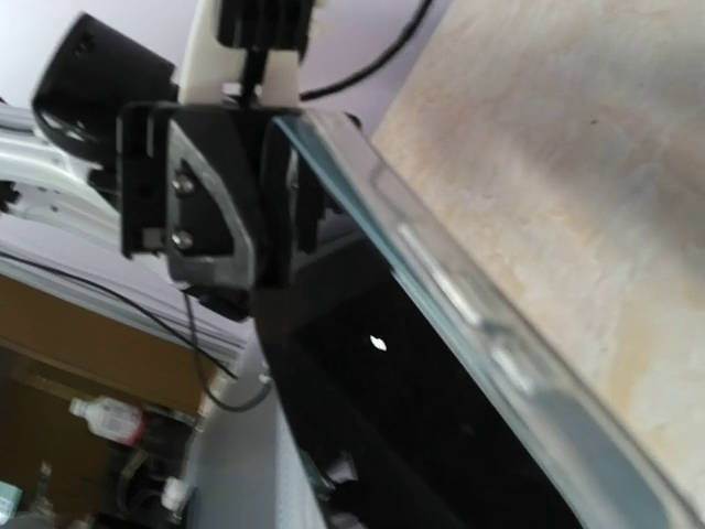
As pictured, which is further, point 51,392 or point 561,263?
point 51,392

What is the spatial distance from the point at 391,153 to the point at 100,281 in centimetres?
51.9

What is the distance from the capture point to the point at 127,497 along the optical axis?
325.9 centimetres

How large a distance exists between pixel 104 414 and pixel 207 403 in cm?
19.4

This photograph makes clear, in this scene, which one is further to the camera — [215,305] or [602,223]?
[215,305]

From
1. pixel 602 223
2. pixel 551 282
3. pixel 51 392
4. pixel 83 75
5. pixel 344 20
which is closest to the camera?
pixel 83 75

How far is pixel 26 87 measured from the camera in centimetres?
70.7

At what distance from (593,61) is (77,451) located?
222.21 inches

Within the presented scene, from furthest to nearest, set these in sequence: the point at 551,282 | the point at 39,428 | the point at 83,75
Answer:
1. the point at 39,428
2. the point at 551,282
3. the point at 83,75

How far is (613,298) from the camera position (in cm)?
24.3

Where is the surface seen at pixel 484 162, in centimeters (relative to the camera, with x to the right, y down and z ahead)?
(10.3, -7.7, 41.4)

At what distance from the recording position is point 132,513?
10.808 feet

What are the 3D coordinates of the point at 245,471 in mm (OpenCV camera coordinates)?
(-121, 244, 639)

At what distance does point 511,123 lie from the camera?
396 millimetres

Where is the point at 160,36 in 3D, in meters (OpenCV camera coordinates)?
(-0.242, -0.296, 0.680)

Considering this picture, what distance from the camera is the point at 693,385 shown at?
187mm

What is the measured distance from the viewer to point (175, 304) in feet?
2.886

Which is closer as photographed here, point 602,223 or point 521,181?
point 602,223

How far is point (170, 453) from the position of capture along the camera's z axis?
1.026 m

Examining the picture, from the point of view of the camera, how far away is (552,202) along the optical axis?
12.39 inches

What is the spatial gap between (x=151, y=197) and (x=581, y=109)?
0.253m

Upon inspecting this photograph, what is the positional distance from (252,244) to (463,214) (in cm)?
28.5

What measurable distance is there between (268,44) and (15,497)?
4107 millimetres
